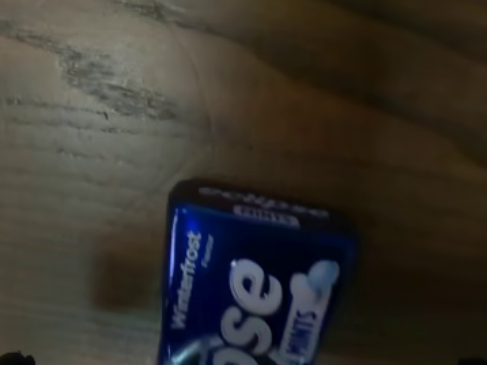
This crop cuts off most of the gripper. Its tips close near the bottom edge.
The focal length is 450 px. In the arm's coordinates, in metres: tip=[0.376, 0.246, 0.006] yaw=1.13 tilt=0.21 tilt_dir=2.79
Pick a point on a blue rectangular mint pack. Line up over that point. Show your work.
Blue rectangular mint pack: at (245, 339)
Spot straight below the gripper: (250, 357)
Offset right in the image ≈ -0.001 m
Offset up in the image ≈ 0.007 m
Image right, in the arm's axes = (cos(yaw), sin(yaw)) = (cos(1.13), sin(1.13)) = (0.427, 0.904)
Image up, in the arm's axes = (-sin(yaw), cos(yaw)) = (-0.904, 0.427)
Move = offset right × image right + offset up × image up = -0.001 × (0.427, 0.904) + 0.007 × (-0.904, 0.427) = (-0.007, 0.002) m
New position = tip + move = (0.376, 0.246) + (-0.007, 0.002) = (0.369, 0.248) m
Length of the move = √((-0.007)² + 0.002²) = 0.007 m
Lined up before moving (within 0.02 m)? 0.007 < 0.02, so yes
